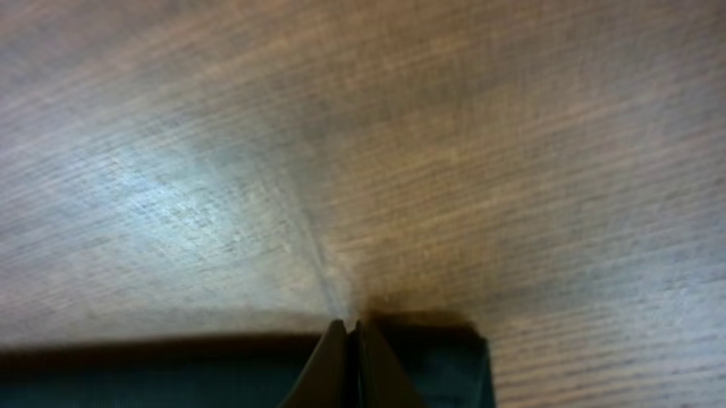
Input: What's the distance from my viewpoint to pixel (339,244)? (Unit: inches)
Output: ~4.0 in
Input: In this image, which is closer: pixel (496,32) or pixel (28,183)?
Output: pixel (496,32)
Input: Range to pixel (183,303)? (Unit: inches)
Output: ~4.5 in
